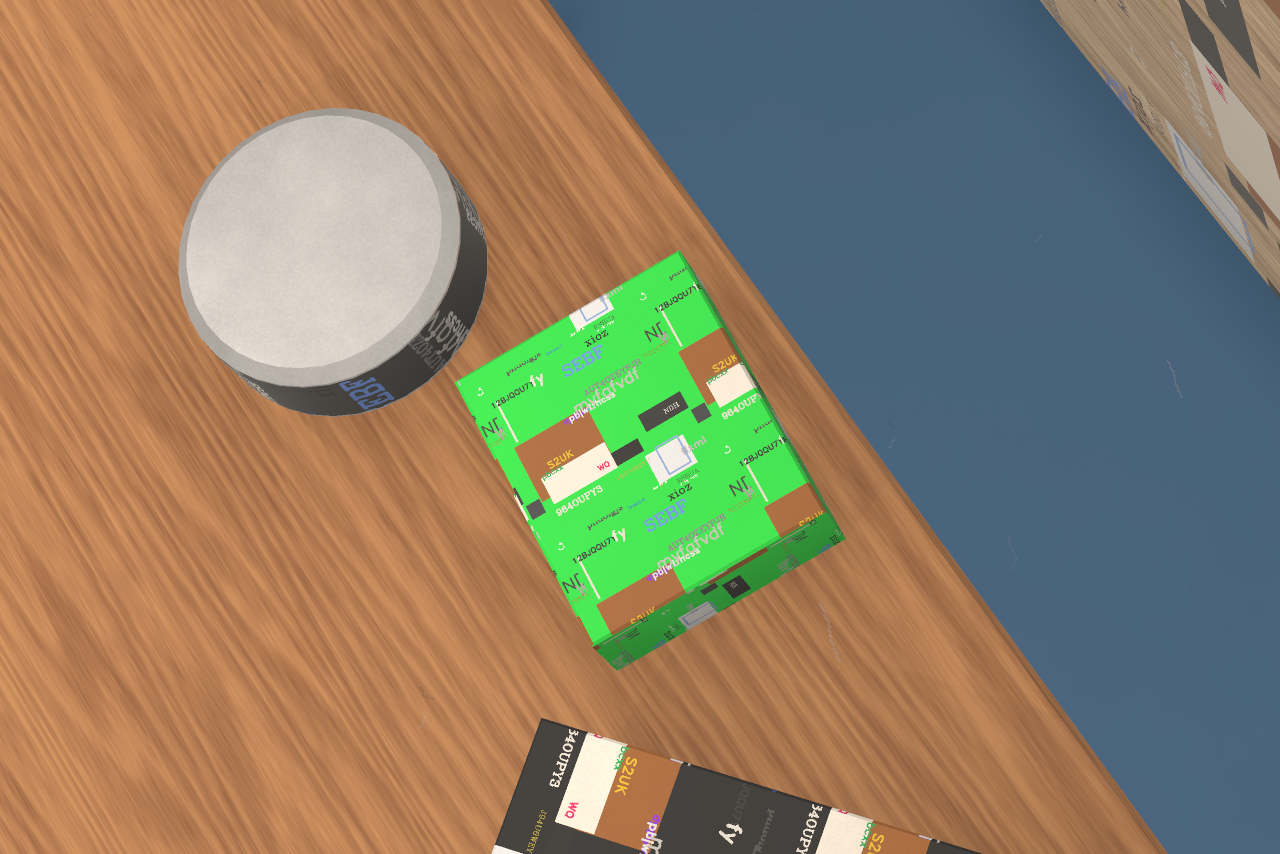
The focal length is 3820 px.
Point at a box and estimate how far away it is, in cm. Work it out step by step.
Pixel: (648, 462)
Edge pixels: (565, 317), (726, 606)
Apparent size = √((726 − 565)² + (606 − 317)²) = 331 px
Actual size ≈ 9.3 cm
Depth = focal length × actual size / apparent size = 3820 × 9.3 / 331 = 107.3 cm
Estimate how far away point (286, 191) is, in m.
1.09
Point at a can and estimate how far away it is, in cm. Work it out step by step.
Pixel: (333, 262)
Edge pixels: (232, 150), (434, 375)
Apparent size = √((434 − 232)² + (375 − 150)²) = 302 px
Actual size ≈ 8.8 cm
Depth = focal length × actual size / apparent size = 3820 × 8.8 / 302 = 111.3 cm
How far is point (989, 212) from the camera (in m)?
1.83
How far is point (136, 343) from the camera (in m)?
1.13
